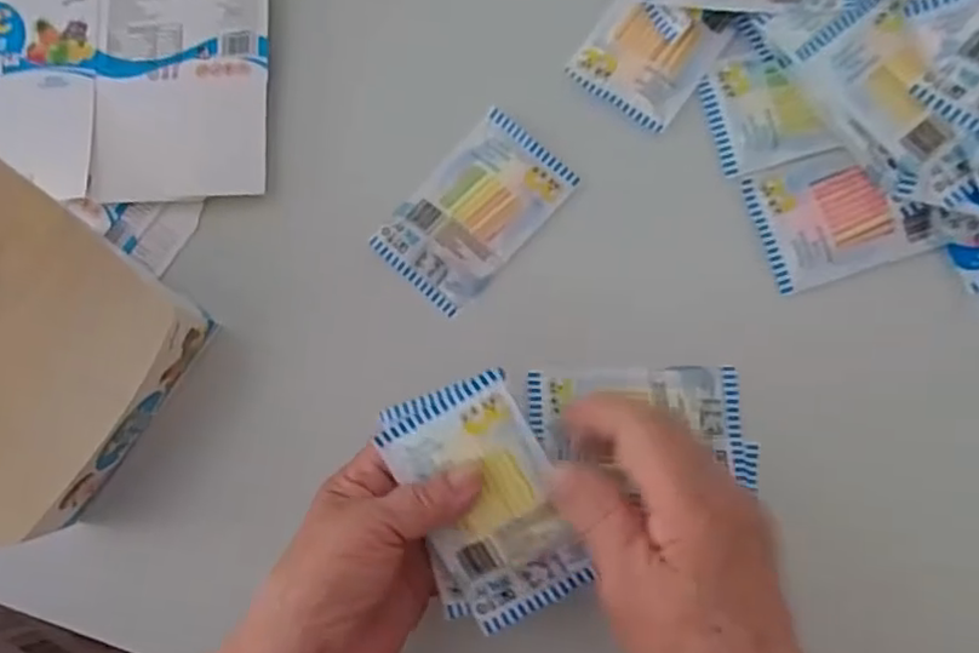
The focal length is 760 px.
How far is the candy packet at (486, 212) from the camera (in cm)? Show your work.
Opposite edges: (538, 142), (409, 281)
Physical size ≈ 10.4 cm
Apparent size = √((538 − 409)² + (281 − 142)²) = 190 px
Distance from the camera = focal length × physical size / apparent size = 760 × 10.4 / 190 = 41.6 cm
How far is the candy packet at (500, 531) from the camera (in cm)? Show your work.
Opposite edges: (434, 391), (532, 613)
Physical size ≈ 10.8 cm
Apparent size = √((532 − 434)² + (613 − 391)²) = 243 px
Distance from the camera = focal length × physical size / apparent size = 760 × 10.8 / 243 = 33.8 cm
